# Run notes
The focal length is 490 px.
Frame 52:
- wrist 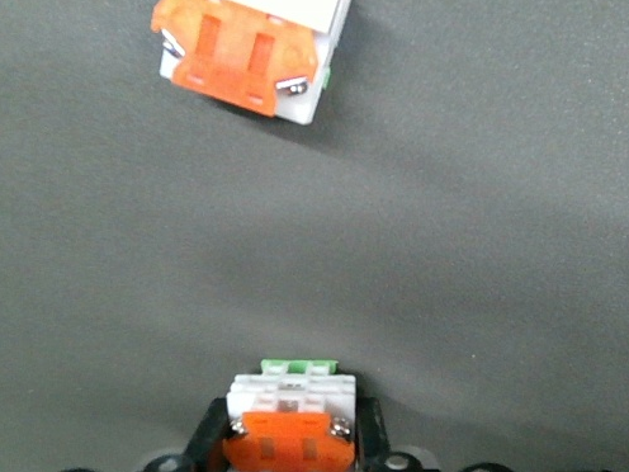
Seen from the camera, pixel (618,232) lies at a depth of 14 cm.
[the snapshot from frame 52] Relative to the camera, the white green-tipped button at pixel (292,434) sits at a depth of 13 cm.
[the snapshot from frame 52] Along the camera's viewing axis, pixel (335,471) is 13 cm out.
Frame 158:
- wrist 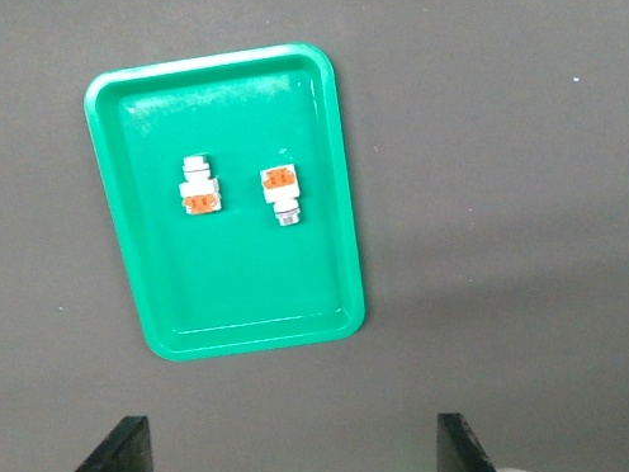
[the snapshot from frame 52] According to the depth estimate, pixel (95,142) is 15 cm from the camera.
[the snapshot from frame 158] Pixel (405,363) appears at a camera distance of 62 cm.
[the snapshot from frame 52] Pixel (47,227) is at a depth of 15 cm.
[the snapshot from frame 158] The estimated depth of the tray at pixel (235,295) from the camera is 60 cm.
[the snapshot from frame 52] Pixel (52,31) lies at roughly 14 cm from the camera.
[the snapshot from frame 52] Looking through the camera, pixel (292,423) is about 13 cm away.
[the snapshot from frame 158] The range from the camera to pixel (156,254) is 59 cm.
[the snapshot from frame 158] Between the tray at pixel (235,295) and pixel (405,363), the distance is 23 cm.
